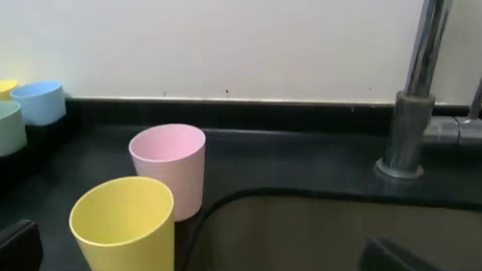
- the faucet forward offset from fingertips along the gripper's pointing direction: 24.5 centimeters
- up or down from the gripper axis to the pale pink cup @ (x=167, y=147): Down
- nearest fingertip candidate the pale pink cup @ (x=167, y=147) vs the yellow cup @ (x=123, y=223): The yellow cup
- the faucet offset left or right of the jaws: Right 22.2 centimeters
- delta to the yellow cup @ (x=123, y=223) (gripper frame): Left 6.8 centimeters, down 12.4 centimeters, forward 13.6 centimeters
